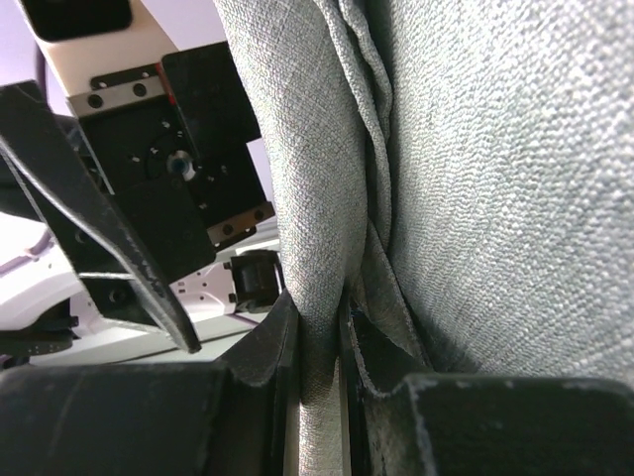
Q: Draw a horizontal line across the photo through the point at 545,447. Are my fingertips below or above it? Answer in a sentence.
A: In the photo, the fingertips are above the point at 545,447.
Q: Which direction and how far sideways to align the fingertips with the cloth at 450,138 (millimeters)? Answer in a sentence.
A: My estimate is 31 mm right.
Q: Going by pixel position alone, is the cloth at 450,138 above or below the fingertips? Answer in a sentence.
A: In the photo, the cloth at 450,138 is above the fingertips.
